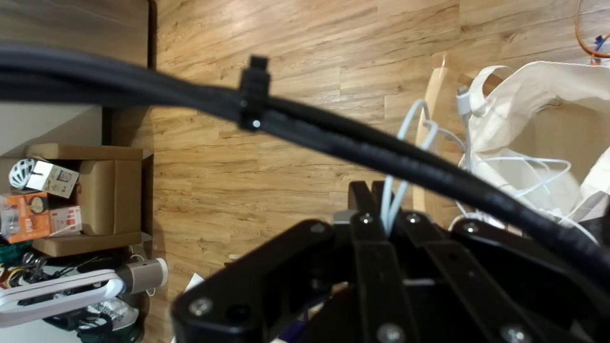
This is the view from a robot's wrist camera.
What distance separates the handle at x=476, y=85 from the camera?
Options: 67.4 centimeters | 38.0 centimeters
67.4 centimeters
How far do you reckon the surface at x=104, y=315 is from the handle at x=476, y=85?
Options: 86.9 centimeters | 660.7 centimeters | 336.0 centimeters | 170.9 centimeters
336.0 centimeters
Compute the depth difference, the surface at x=149, y=50 minus the surface at x=531, y=172.
Options: 236.5 centimeters | 72.2 centimeters | 130.7 centimeters | 428.1 centimeters
236.5 centimeters
For the surface at x=523, y=313 and the surface at x=104, y=315, whose distance to the camera is larger?
Options: the surface at x=104, y=315 | the surface at x=523, y=313
the surface at x=104, y=315
what depth is the surface at x=549, y=106 at
Options: 59.6 centimeters | 91.3 centimeters | 38.9 centimeters
91.3 centimeters
Check whether the surface at x=465, y=47 lies at a greater depth than the surface at x=554, y=264.
Options: No | Yes
Yes
What's the spatial distance between the surface at x=554, y=264 and the surface at x=523, y=313?
Options: 1.7 centimeters | 3.6 centimeters
3.6 centimeters
In the actual world, the surface at x=149, y=50 is how far from the surface at x=549, y=106?
Options: 684.0 centimeters | 328.7 centimeters | 474.2 centimeters
328.7 centimeters
